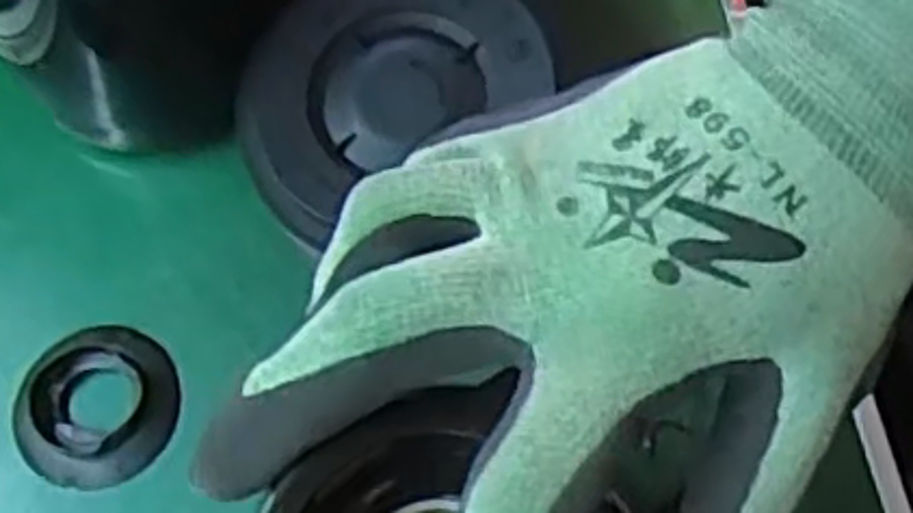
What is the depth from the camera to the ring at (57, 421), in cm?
47.0
